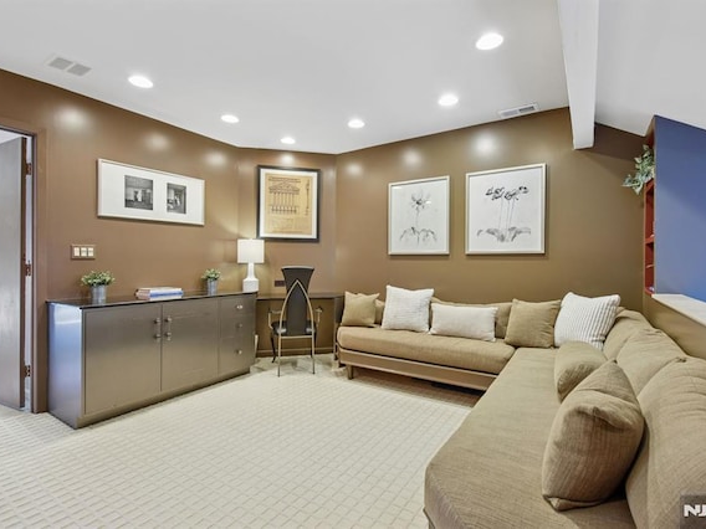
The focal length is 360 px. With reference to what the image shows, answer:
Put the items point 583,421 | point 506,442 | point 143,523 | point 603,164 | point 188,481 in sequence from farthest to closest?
point 603,164
point 188,481
point 143,523
point 506,442
point 583,421

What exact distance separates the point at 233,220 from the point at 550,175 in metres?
3.70

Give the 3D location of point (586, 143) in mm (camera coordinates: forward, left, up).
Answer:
(3298, -2146, 1114)

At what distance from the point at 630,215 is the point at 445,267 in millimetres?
1797

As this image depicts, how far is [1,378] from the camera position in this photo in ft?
10.8

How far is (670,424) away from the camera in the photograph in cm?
102

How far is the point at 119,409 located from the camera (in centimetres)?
304

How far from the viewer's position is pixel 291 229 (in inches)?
195

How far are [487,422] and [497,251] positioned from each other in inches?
98.4

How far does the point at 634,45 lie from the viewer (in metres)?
2.08

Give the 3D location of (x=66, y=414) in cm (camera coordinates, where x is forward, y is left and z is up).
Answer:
(293, 225, -118)

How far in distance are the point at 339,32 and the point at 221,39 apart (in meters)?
0.81

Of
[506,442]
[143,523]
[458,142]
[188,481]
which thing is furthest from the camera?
[458,142]

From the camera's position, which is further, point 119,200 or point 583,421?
point 119,200

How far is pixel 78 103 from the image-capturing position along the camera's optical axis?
333cm

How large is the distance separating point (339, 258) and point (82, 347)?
9.77 feet

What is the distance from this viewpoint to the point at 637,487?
39.0 inches

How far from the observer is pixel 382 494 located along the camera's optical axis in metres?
1.99

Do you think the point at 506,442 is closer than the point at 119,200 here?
Yes

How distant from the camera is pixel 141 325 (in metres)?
3.19

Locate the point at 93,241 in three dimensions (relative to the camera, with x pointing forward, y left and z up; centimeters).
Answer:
(344, 239, 21)

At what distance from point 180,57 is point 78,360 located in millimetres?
2400

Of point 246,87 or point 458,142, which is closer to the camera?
point 246,87
